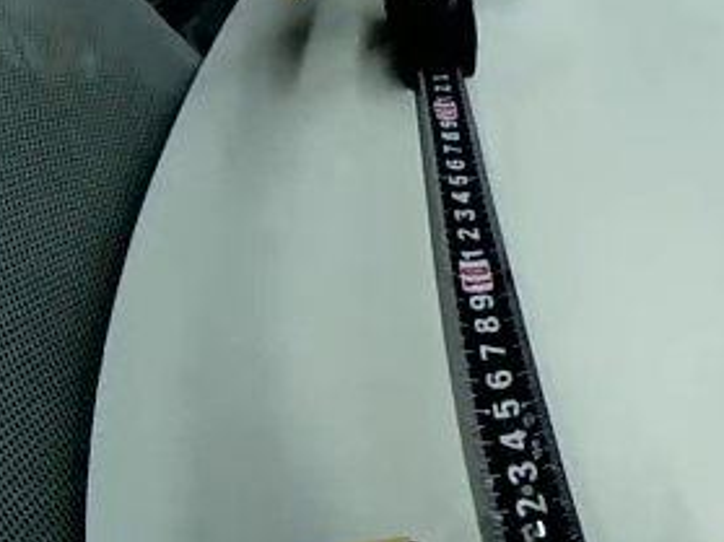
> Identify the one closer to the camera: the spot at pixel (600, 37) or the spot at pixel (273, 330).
spot at pixel (273, 330)
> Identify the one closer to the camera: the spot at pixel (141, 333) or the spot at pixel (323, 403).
spot at pixel (323, 403)
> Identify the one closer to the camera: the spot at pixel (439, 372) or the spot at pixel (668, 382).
spot at pixel (668, 382)
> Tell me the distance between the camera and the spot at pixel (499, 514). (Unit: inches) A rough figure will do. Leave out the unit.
5
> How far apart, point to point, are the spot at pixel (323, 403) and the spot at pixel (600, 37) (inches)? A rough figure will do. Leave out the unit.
9
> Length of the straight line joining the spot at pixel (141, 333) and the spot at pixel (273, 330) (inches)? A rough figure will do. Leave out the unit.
3
